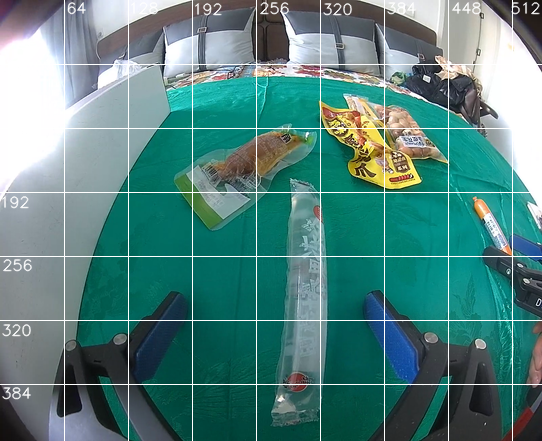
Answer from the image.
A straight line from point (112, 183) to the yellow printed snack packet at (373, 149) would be 25.6 centimeters long.
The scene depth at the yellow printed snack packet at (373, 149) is 17.0 centimeters.
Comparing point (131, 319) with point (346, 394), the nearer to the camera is point (346, 394).
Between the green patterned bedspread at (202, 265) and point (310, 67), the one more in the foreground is the green patterned bedspread at (202, 265).
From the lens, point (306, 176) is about 17.1 centimeters away.
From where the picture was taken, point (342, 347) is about 9.5 centimeters away.
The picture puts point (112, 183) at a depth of 15.7 centimeters.
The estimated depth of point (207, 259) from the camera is 12.8 centimeters.
